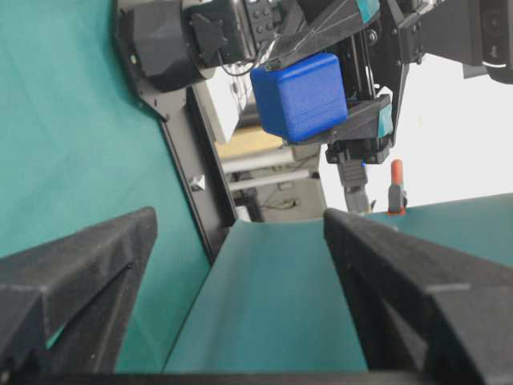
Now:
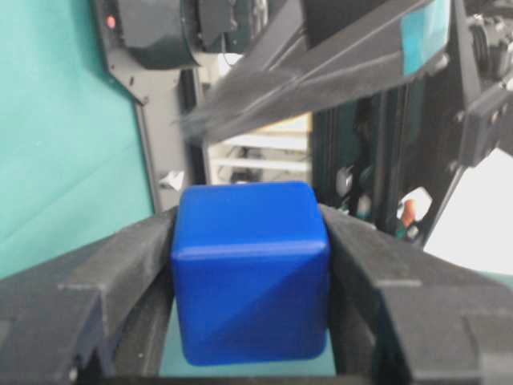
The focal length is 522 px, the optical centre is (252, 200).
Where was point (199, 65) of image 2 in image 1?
[205, 78]
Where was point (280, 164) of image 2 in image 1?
[273, 178]
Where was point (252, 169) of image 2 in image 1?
[246, 192]
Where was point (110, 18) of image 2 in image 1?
[132, 56]
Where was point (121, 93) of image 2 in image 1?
[148, 114]
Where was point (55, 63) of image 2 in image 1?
[102, 96]
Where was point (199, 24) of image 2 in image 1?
[198, 47]
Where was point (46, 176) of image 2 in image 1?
[113, 181]
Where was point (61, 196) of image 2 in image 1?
[125, 197]
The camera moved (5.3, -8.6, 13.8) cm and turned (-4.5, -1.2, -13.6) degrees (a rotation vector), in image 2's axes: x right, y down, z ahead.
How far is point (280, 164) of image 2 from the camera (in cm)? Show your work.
Same point in image 1: (273, 178)
Lens distortion: small
Corrected for the turn = (273, 178) rotated by (4.5, 1.2, 13.6) degrees = (294, 144)
Shift in y = 144 - 164 = -20 px
Pixels from centre = 144 - 200 = -56 px
Depth = (focal length * move down - pixels from centre * move ahead) / shift = (522 * (-8.6) - (-56) * 13.8) / (-20) = (-4489.2 - (-772.8)) / (-20) = -3716.4 / (-20) = 185.8 cm
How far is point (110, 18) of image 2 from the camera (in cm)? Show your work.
Same point in image 1: (132, 56)
Lens distortion: small
Corrected for the turn = (132, 56) rotated by (4.5, 1.2, 13.6) degrees = (183, -12)
Shift in x = 183 - 110 = 73 px
Pixels from centre = 183 - 252 = -69 px
Depth = (focal length * move right - pixels from centre * move ahead) / shift = (522 * 5.3 - (-69) * 13.8) / 73 = (2766.6 - (-952.2)) / 73 = 3718.8 / 73 = 50.9 cm
